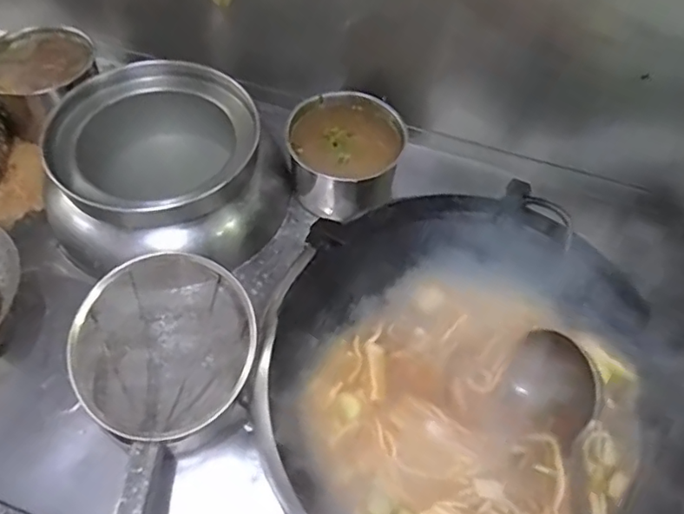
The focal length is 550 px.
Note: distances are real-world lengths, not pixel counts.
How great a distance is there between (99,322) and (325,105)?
0.484 meters

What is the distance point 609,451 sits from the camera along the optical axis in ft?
1.999

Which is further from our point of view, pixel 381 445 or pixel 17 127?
pixel 17 127

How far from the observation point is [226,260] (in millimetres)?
864

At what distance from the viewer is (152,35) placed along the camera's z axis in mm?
1123

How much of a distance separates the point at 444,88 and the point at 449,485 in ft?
2.651

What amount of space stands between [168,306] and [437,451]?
407mm

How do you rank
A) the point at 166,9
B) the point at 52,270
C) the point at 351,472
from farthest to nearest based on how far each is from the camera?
the point at 166,9
the point at 52,270
the point at 351,472

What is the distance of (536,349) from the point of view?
2.141ft

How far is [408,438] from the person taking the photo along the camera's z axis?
59.4 cm

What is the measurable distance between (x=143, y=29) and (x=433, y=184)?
2.265ft

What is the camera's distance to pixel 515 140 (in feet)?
3.685

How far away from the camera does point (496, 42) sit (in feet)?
3.499

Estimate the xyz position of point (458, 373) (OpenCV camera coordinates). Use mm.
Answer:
(141, 141, 665)

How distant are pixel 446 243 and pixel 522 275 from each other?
0.105 meters

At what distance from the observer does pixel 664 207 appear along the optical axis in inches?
37.95

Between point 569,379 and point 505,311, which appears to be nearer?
point 569,379

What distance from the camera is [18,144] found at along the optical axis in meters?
0.959

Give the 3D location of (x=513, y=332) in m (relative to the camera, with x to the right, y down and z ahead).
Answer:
(0.219, 0.096, 0.701)

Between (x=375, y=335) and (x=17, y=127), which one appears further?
(x=17, y=127)

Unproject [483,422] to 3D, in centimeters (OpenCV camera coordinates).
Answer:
(16.3, 19.0, 63.4)

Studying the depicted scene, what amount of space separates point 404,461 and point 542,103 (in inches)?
31.27

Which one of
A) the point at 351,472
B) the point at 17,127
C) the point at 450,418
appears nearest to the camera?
the point at 351,472
